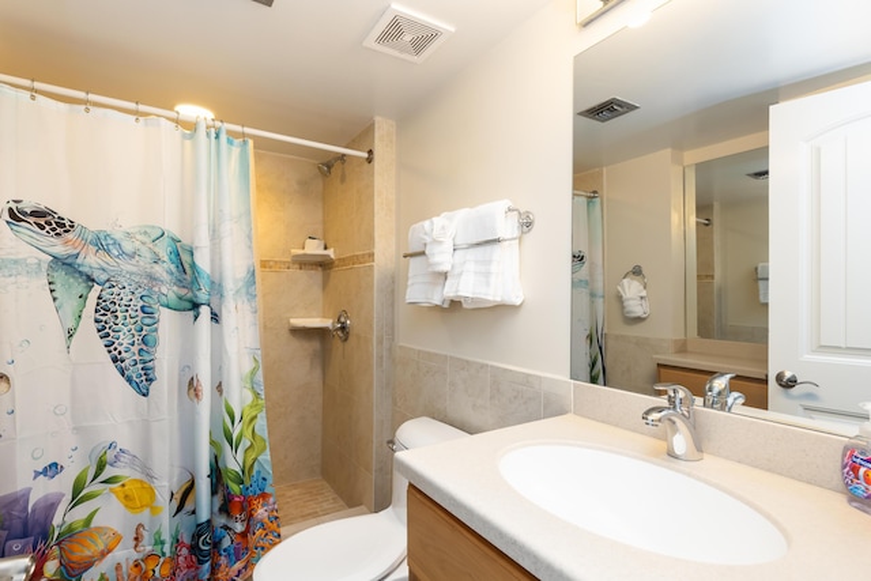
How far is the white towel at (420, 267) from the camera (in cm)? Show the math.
Edges: (427, 219), (427, 306)
True size ≈ 34.0 cm
Size in pixels = 306 − 219 = 87 px
Focal length ≈ 410 px
Depth = focal length × true size / size in pixels = 410 × 34.0 / 87 = 160.2 cm
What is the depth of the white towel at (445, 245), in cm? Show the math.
Edges: (456, 210), (438, 272)
True size ≈ 23.2 cm
Size in pixels = √((456 − 438)² + (272 − 210)²) = 65 px
Depth = focal length × true size / size in pixels = 410 × 23.2 / 65 = 146.3 cm
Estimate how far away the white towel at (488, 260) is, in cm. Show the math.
Edges: (483, 204), (483, 308)
True size ≈ 33.9 cm
Size in pixels = 308 − 204 = 104 px
Depth = focal length × true size / size in pixels = 410 × 33.9 / 104 = 133.6 cm
